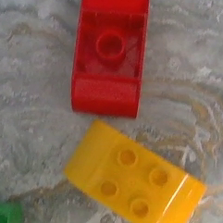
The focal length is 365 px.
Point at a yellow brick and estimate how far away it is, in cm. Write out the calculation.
Pixel: (135, 194)
Edge pixels: (79, 145), (190, 218)
Size in the image = √((190 − 79)² + (218 − 145)²) = 133 px
True size ≈ 6.0 cm
Distance from the camera = focal length × true size ÷ size in the image = 365 × 6.0 ÷ 133 = 16.5 cm
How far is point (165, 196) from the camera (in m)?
0.16
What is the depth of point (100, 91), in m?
0.17
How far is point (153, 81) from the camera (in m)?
0.18
